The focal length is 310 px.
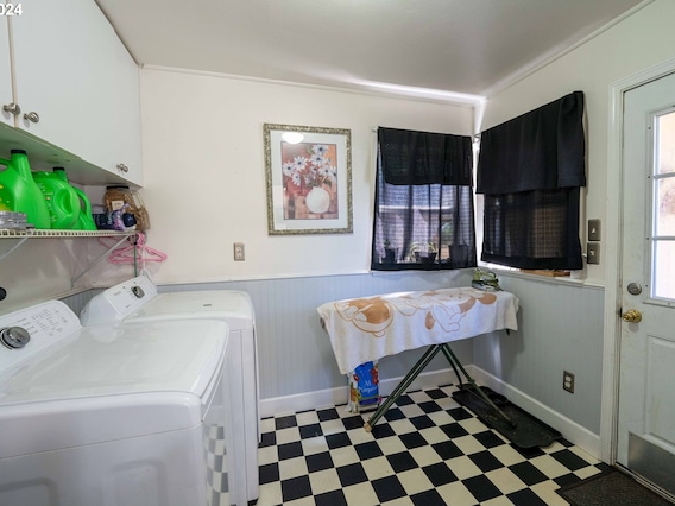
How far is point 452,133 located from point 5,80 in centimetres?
258

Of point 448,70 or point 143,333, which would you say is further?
point 448,70

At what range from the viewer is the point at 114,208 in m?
1.88

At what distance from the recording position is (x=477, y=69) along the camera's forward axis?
207cm

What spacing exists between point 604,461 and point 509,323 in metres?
0.86

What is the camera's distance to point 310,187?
2.28m

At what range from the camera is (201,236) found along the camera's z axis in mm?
2131

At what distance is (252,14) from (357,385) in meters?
2.32

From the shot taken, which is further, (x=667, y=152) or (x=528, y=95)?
(x=528, y=95)

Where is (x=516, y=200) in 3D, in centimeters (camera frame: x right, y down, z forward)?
(129, -38, 217)

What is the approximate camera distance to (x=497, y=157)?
2285 mm

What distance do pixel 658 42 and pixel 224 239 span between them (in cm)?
259

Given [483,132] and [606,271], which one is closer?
[606,271]

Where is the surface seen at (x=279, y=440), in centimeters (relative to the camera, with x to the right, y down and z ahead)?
(-36, 119, 198)

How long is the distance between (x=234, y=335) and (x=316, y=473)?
0.95 metres

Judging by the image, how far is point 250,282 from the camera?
2202 mm

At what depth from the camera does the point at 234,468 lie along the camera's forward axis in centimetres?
145

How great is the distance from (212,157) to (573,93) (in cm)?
228

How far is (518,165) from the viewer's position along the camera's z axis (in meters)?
2.09

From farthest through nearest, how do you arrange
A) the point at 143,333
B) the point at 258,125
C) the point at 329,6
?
the point at 258,125 > the point at 329,6 > the point at 143,333

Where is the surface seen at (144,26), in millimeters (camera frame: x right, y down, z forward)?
(-990, -1165, 1623)

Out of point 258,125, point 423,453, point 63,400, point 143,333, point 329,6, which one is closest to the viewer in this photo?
point 63,400

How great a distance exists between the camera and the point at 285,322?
2.28 metres
